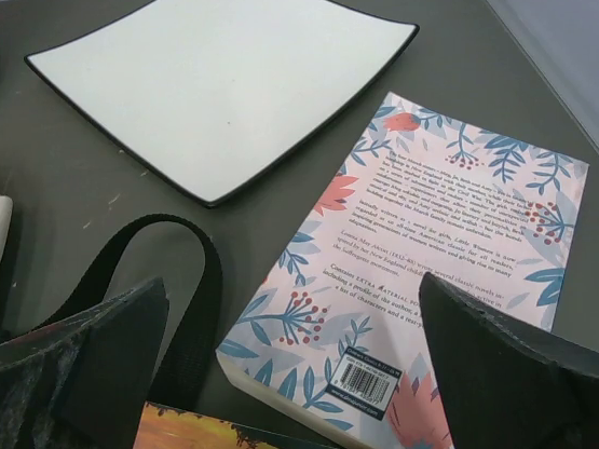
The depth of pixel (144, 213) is 268 millimetres.
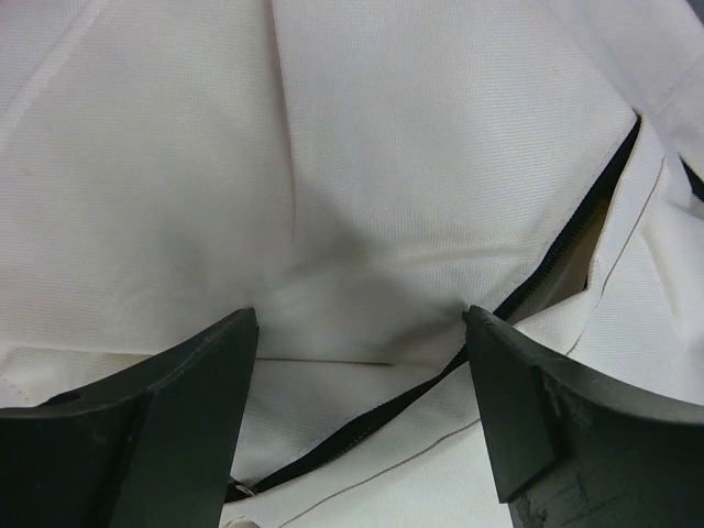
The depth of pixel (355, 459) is 134 millimetres.
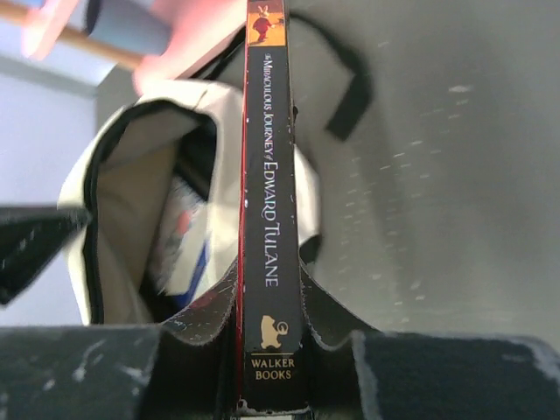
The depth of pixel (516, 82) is 235 millimetres.
